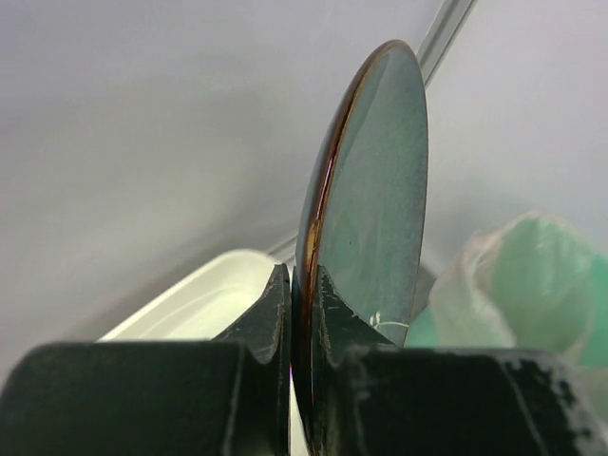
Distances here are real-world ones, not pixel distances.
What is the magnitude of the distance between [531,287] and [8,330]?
1.891 ft

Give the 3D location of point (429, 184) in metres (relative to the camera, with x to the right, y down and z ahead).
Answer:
(0.210, -0.077, 0.652)

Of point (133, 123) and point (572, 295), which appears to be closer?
point (133, 123)

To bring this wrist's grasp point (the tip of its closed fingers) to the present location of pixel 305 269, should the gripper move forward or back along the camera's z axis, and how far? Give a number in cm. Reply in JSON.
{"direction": "back", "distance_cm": 4.3}

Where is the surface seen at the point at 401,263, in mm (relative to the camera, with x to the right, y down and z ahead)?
(64, 24, 260)

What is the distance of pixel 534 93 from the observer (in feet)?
1.59

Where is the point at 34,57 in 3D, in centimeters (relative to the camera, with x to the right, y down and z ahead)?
(-15.7, -9.8, 21.1)

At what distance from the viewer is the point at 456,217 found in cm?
64.3

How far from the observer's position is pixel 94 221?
33.2 cm

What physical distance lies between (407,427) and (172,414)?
0.02 m

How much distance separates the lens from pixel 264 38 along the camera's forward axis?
0.32 m

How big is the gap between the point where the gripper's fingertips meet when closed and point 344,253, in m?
0.04

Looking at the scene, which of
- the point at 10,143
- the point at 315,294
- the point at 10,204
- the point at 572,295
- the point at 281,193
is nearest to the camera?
the point at 315,294

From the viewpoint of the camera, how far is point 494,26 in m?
0.48

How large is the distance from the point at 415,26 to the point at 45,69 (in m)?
0.43

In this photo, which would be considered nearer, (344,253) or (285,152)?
(344,253)

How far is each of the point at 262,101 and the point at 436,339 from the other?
300mm

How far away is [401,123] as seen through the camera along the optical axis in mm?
214

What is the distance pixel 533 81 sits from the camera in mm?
479

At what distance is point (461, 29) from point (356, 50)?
192mm

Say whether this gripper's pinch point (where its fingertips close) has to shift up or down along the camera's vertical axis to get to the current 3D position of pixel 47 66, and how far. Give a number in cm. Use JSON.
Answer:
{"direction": "up", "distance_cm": 11.6}

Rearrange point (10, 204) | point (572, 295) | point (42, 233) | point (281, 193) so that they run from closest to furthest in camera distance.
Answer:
point (10, 204), point (42, 233), point (572, 295), point (281, 193)

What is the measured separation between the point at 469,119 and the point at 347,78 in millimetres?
221

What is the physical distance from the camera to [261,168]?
46.7cm

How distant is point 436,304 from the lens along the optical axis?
14.11 inches

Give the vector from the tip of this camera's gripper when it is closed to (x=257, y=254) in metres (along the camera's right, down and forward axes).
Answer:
(-0.069, 0.015, 0.365)

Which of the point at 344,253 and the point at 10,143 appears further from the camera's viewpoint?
the point at 10,143
